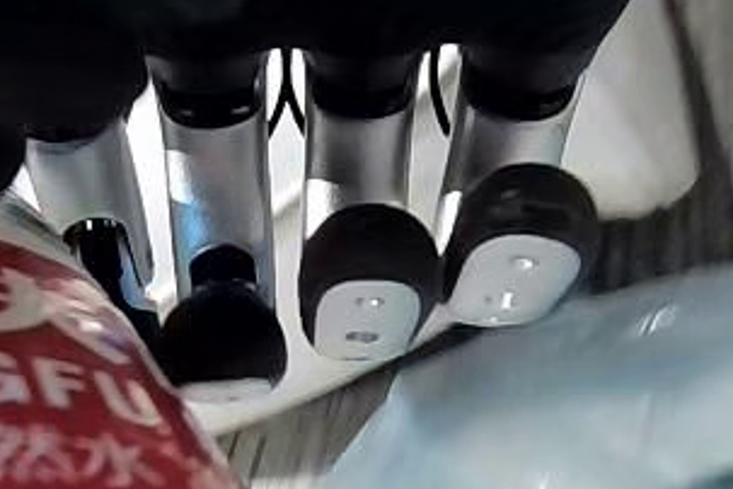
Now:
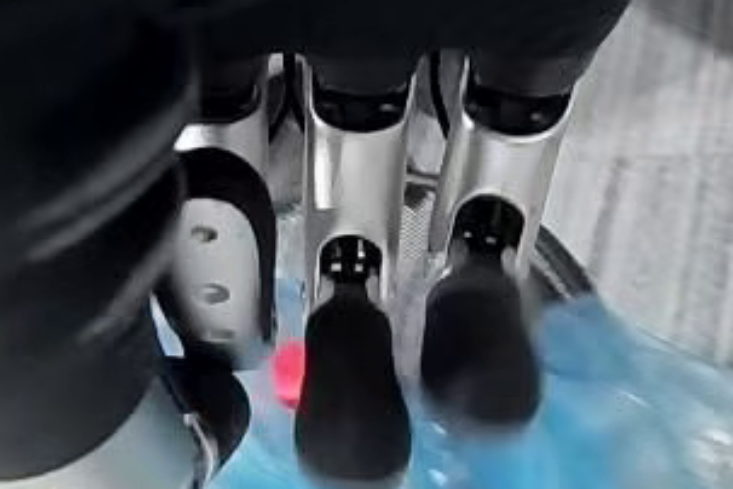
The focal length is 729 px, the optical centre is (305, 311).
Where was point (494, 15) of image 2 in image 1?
on the gripper
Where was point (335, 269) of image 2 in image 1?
moved
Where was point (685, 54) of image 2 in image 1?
out of view
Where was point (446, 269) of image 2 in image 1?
moved
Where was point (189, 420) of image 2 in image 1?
on the gripper
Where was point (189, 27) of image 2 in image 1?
on the gripper
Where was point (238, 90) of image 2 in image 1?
on the gripper
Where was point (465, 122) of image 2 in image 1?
on the gripper
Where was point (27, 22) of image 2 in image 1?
on the gripper
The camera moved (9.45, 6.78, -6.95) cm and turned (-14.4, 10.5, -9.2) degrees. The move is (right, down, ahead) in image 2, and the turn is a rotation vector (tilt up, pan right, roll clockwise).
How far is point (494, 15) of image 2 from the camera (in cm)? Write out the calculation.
In image 1: it moves with the camera, so can't triangulate
Depth ≈ 6.3 cm
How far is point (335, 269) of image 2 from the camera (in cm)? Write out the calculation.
In image 1: it moved, so can't triangulate
Depth ≈ 12.1 cm
